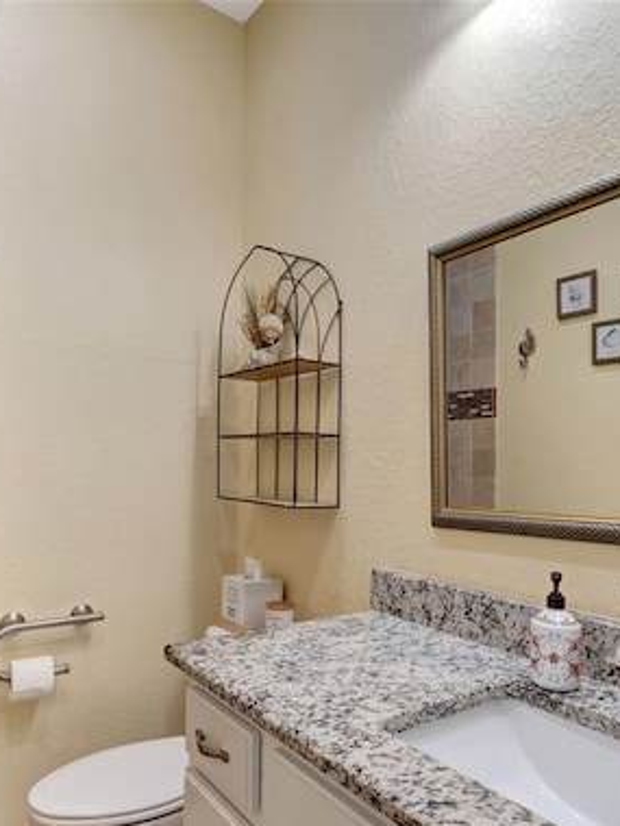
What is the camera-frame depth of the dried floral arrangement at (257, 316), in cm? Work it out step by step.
Opposite edges: (266, 286), (266, 347)
Actual size parallel to the image plane ≈ 17.9 cm
Apparent size = 347 − 286 = 61 px
Focal length ≈ 600 px
Depth = focal length × actual size ÷ apparent size = 600 × 17.9 ÷ 61 = 176.1 cm
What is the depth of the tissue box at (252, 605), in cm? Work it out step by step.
Opposite edges: (221, 597), (283, 597)
Actual size parallel to the image plane ≈ 18.4 cm
Apparent size = 283 − 221 = 62 px
Depth = focal length × actual size ÷ apparent size = 600 × 18.4 ÷ 62 = 178.1 cm
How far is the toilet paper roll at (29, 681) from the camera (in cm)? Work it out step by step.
Opposite edges: (9, 677), (56, 677)
Actual size parallel to the image plane ≈ 12.2 cm
Apparent size = 56 − 9 = 47 px
Depth = focal length × actual size ÷ apparent size = 600 × 12.2 ÷ 47 = 155.7 cm
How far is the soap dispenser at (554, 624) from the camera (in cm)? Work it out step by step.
Opposite edges: (555, 571), (554, 692)
Actual size parallel to the image plane ≈ 19.2 cm
Apparent size = √((555 − 554)² + (692 − 571)²) = 121 px
Depth = focal length × actual size ÷ apparent size = 600 × 19.2 ÷ 121 = 95.2 cm
